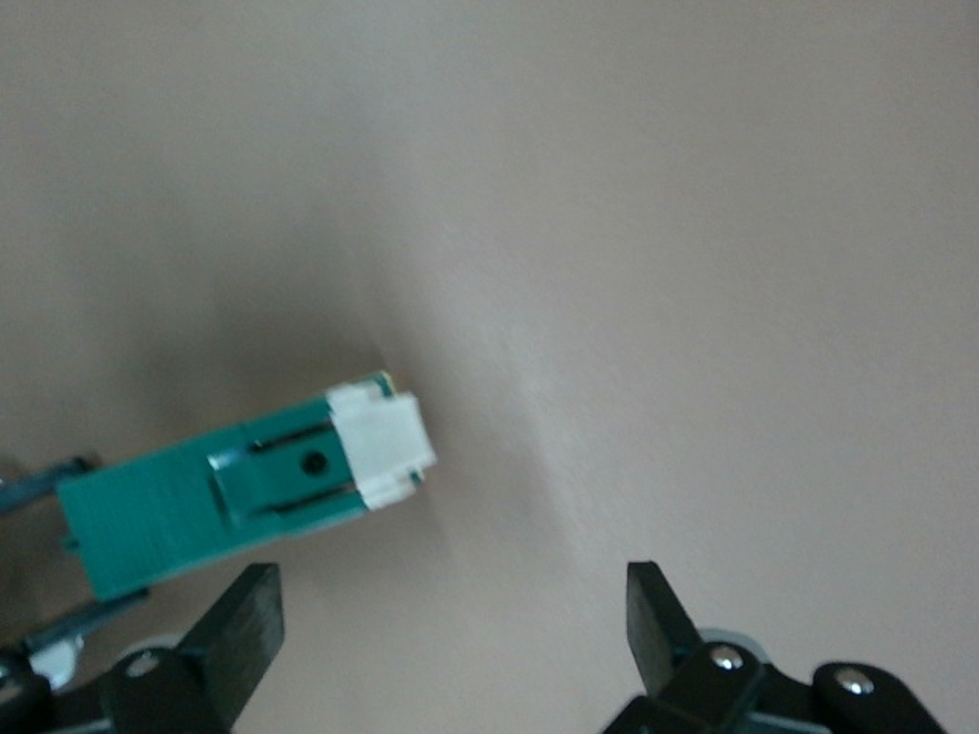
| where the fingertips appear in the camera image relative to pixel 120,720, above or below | above |
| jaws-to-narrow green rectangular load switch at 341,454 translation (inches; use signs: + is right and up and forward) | [-1.5, 1.1, 1.4] |
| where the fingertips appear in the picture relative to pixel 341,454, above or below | below |
